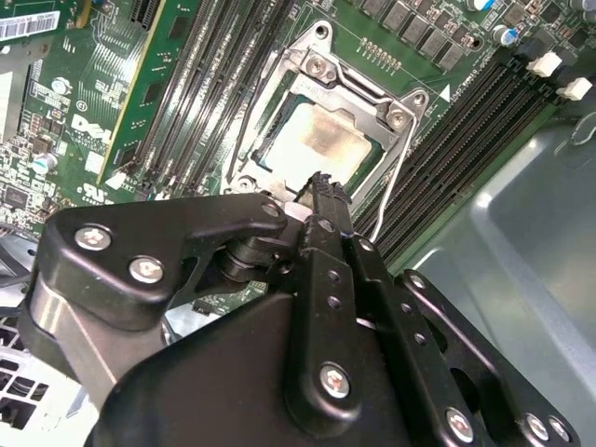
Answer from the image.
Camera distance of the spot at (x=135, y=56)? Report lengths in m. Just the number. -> 0.166
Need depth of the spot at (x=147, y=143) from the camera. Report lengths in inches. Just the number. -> 7.3
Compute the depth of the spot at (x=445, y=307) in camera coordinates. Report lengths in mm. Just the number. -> 112
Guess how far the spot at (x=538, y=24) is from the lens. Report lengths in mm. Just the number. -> 158
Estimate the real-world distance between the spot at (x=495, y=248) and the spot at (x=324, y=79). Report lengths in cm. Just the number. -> 11.7
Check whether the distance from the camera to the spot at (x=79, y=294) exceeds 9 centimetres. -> nope
